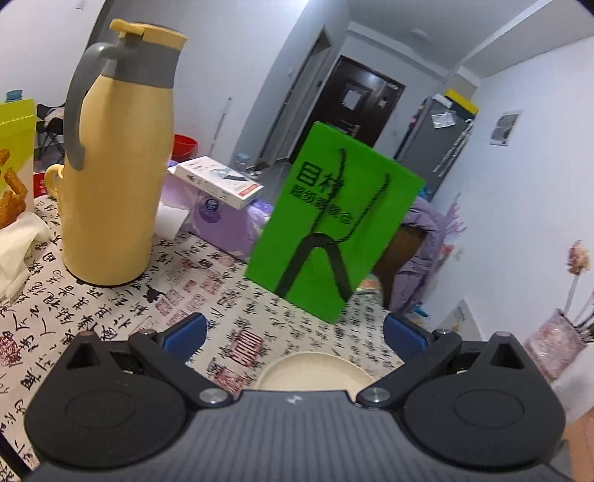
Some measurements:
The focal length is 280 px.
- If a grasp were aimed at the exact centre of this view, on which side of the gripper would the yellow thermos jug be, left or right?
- left
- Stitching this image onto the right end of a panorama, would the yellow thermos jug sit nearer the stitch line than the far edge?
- yes
